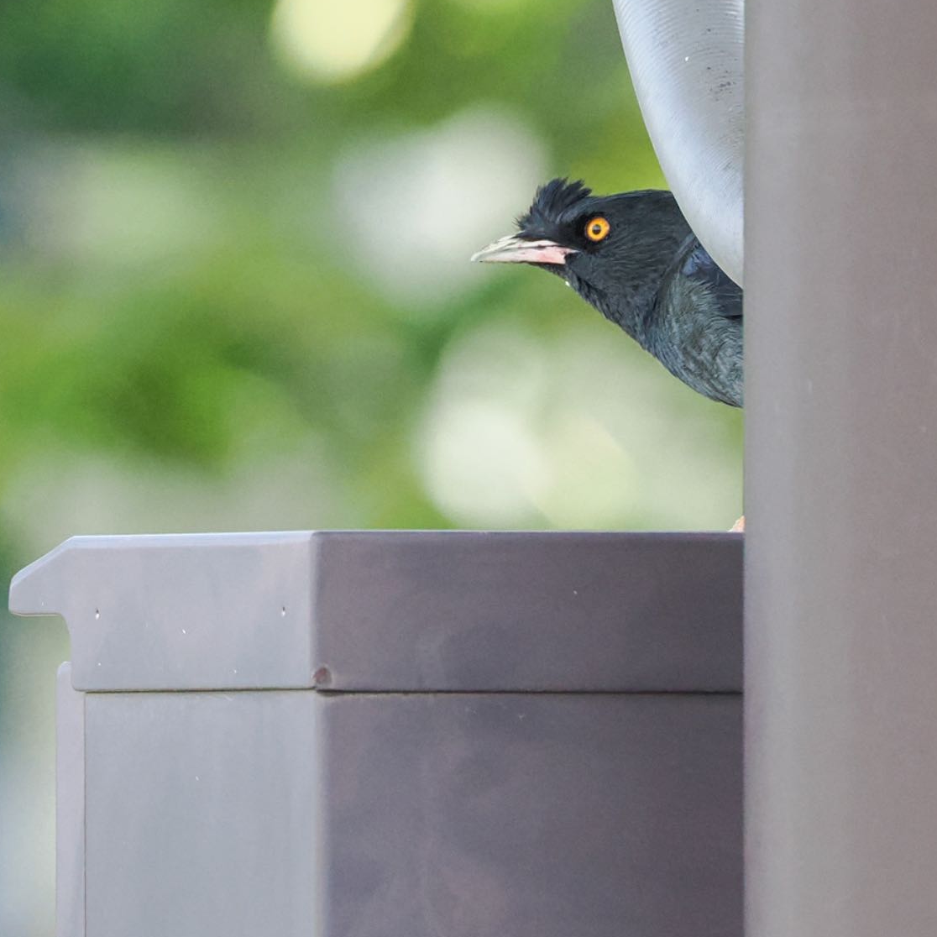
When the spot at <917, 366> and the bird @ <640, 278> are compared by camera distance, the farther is the bird @ <640, 278>.
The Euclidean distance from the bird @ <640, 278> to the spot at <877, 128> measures 18.4 inches.
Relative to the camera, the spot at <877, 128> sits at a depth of 19.9 inches.
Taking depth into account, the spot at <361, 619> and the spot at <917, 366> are 3.8 inches apart.
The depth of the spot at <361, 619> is 21.6 inches.
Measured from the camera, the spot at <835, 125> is 20.0 inches away.
